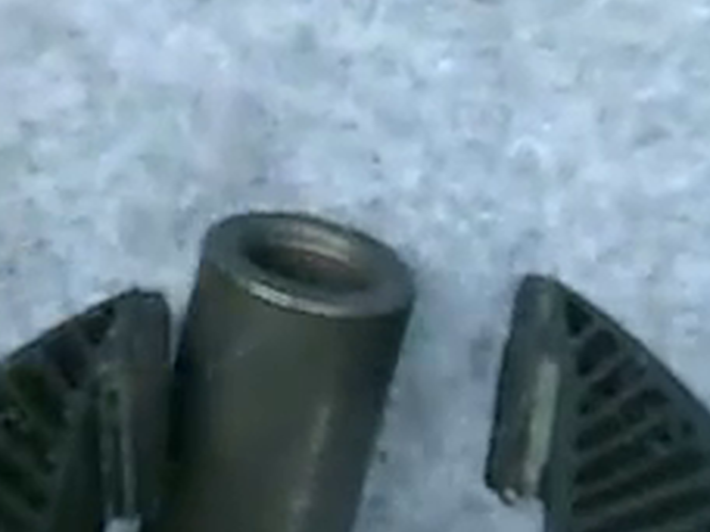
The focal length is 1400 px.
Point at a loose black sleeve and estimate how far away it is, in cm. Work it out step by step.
Location: (272, 437)
Edges: (169, 415), (367, 468)
Size in the image = √((367 − 169)² + (468 − 415)²) = 205 px
Actual size ≈ 1.6 cm
Depth = focal length × actual size / size in the image = 1400 × 1.6 / 205 = 10.9 cm
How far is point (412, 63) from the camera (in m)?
0.117
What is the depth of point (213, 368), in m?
0.109
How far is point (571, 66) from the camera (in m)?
0.117
